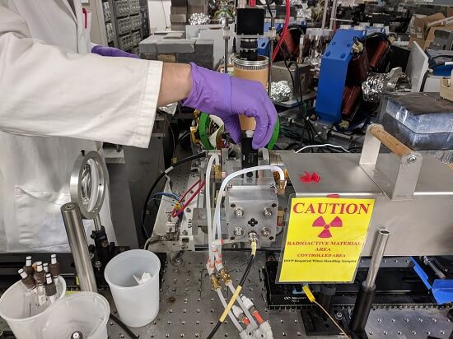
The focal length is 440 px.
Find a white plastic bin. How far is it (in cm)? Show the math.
Location: (128, 289)
Edge pixels: (130, 250), (138, 327)
Size in the image = √((138 - 130)² + (327 - 250)²) = 77 px
Real size ≈ 11.2 cm
Depth = focal length × real size / size in the image = 440 × 11.2 / 77 = 64.0 cm
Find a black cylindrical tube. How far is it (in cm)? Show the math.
Location: (361, 309)
Edge pixels: (355, 332), (368, 289)
Size in the image = √((368 - 355)² + (332 - 289)²) = 45 px
Real size ≈ 6.2 cm
Depth = focal length × real size / size in the image = 440 × 6.2 / 45 = 60.6 cm
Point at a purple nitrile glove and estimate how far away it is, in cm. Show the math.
Location: (233, 103)
Edge pixels: (192, 77), (273, 127)
Size in the image = √((273 - 192)² + (127 - 77)²) = 95 px
Real size ≈ 15.1 cm
Depth = focal length × real size / size in the image = 440 × 15.1 / 95 = 69.9 cm
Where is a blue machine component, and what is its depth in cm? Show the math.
Location: (337, 71)
Edge pixels: (321, 119), (352, 30)
Size in the image = √((352 - 321)² + (119 - 30)²) = 94 px
Real size ≈ 29.1 cm
Depth = focal length × real size / size in the image = 440 × 29.1 / 94 = 136.2 cm
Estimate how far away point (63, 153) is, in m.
0.858
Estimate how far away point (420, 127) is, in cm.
89.5
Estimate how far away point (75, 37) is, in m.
0.900
